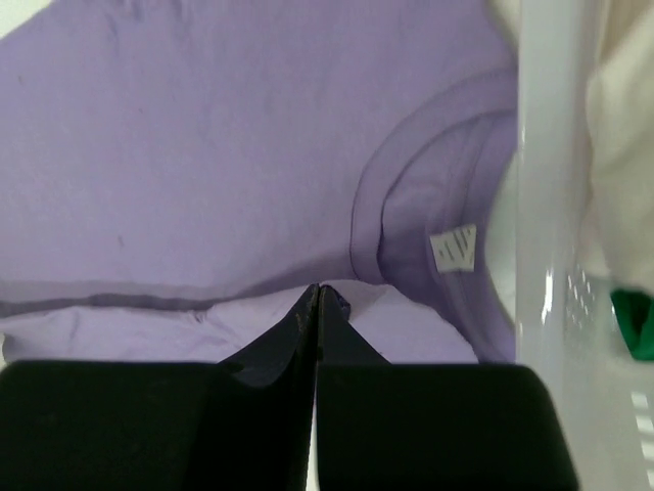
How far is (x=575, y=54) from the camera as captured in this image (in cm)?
18.1

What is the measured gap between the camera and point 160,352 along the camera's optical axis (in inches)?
15.90

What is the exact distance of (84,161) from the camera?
356 mm

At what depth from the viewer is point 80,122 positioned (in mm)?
340

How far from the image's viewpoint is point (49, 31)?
319 millimetres

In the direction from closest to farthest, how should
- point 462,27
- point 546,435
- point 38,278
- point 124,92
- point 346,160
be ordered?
point 546,435
point 462,27
point 346,160
point 124,92
point 38,278

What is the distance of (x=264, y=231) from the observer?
0.297 m

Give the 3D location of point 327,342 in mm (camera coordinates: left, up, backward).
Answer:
(2, -23, -92)

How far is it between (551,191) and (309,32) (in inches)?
6.34

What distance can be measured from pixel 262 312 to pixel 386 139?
169mm

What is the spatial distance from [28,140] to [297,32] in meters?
0.311

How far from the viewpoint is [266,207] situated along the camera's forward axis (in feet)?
0.946

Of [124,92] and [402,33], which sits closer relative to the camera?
[402,33]

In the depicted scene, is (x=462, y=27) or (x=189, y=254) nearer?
(x=462, y=27)

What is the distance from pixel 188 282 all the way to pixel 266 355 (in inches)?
11.55

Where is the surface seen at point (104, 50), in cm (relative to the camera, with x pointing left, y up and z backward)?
(17.6, 14.6, -30.2)

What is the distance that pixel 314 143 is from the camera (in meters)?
0.255

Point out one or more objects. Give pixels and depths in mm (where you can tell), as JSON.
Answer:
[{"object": "neck label", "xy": [453, 247], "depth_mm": 241}, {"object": "cream t-shirt", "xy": [622, 124]}]
